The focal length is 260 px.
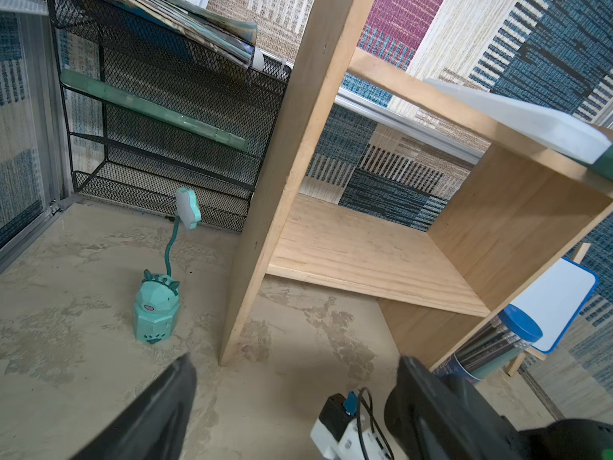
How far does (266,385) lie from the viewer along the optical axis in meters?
0.409

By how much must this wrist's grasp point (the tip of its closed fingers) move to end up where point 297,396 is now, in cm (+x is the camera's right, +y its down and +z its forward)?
(-1.3, 20.0, 31.9)

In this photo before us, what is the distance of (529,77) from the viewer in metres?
0.587

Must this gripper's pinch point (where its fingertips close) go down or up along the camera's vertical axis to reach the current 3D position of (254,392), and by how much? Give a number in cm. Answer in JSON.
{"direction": "down", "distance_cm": 18.3}

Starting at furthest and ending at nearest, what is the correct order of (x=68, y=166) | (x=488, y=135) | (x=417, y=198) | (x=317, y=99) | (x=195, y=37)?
1. (x=417, y=198)
2. (x=68, y=166)
3. (x=195, y=37)
4. (x=488, y=135)
5. (x=317, y=99)

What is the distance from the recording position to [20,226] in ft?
1.514

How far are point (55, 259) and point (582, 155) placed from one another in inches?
27.67

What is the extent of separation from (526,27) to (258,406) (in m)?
0.828

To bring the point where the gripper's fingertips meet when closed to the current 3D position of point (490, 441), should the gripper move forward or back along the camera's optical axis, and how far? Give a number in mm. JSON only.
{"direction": "back", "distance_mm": 32}

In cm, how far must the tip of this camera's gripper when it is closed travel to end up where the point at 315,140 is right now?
17.9

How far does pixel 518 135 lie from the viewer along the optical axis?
252 millimetres

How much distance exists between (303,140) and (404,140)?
490 millimetres

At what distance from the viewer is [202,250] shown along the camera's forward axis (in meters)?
0.578

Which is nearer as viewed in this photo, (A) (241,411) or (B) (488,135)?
(B) (488,135)

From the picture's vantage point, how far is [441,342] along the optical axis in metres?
0.495

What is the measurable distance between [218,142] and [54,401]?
15.16 inches

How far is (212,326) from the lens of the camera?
45.1 cm

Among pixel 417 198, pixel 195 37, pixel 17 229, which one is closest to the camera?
pixel 195 37

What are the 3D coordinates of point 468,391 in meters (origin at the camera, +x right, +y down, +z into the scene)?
(0.114, 0.106, 0.187)

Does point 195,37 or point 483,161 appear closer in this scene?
point 195,37

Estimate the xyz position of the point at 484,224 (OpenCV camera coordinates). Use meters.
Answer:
(0.310, -0.010, 0.457)

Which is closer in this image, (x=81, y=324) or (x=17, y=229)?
(x=81, y=324)

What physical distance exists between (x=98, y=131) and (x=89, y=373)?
1.404 feet

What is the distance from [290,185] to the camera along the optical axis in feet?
0.808

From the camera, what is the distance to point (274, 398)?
39.9 centimetres

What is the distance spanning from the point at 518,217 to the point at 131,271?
663mm

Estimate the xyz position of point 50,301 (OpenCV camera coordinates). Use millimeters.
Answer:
(-388, 102, 379)
